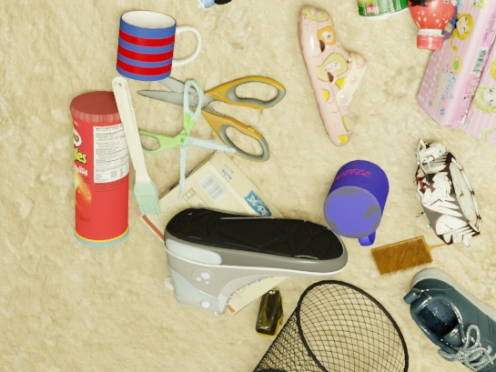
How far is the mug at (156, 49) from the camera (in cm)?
114.7
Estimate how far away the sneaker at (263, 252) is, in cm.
116.5
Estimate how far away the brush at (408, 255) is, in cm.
120.2
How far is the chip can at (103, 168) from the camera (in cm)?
121.5
